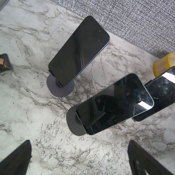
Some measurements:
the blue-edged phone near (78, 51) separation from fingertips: 6.8 in
